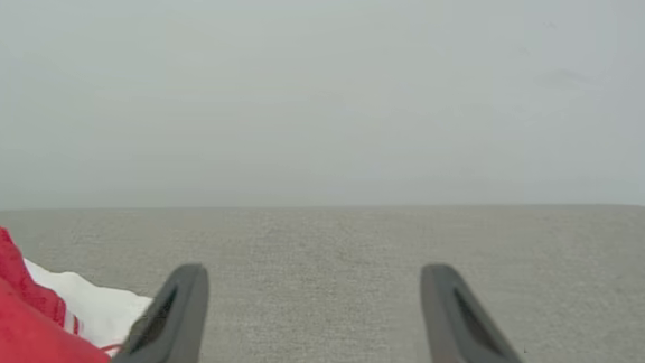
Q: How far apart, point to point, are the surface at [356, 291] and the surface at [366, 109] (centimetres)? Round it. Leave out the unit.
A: 30
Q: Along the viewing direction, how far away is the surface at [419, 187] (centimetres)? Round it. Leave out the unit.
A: 65
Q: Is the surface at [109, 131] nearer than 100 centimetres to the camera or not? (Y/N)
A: Y.
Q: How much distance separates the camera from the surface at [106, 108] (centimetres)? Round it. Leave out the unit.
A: 61
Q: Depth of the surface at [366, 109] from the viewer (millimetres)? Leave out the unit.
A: 609
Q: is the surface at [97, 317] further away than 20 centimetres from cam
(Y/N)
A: Y.
